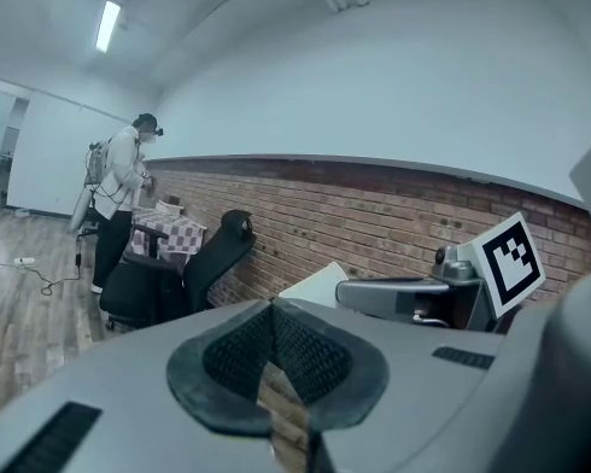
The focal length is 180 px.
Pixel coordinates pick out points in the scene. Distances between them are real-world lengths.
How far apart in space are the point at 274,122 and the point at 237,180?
58.9 cm

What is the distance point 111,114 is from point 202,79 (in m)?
2.182

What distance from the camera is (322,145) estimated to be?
0.943 meters

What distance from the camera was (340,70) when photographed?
34.01 inches

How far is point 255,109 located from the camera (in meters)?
1.187

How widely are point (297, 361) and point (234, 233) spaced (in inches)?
41.96

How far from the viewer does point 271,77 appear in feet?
3.662

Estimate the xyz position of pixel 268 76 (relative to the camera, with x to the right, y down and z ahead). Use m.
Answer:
(-0.182, -1.288, 1.132)

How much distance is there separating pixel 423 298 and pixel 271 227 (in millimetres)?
1157

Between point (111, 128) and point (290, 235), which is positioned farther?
point (111, 128)

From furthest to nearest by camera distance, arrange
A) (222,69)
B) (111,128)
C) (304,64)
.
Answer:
(111,128) > (222,69) > (304,64)

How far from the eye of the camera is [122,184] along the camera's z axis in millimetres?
1017

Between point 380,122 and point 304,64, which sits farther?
point 304,64

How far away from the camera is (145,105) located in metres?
2.309

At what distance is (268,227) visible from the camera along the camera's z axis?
4.192 feet

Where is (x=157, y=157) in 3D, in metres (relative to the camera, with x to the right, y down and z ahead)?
(-2.117, -1.183, 2.154)

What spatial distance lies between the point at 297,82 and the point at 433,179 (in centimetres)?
105.5

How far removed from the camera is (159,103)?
248.0 centimetres

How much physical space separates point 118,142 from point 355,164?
5.571 feet

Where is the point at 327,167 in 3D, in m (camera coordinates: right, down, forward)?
(0.205, -0.422, 1.075)

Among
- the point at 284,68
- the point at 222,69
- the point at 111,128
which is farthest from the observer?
the point at 111,128

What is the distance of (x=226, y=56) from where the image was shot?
144.9 centimetres

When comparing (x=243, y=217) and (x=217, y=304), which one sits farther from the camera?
(x=217, y=304)
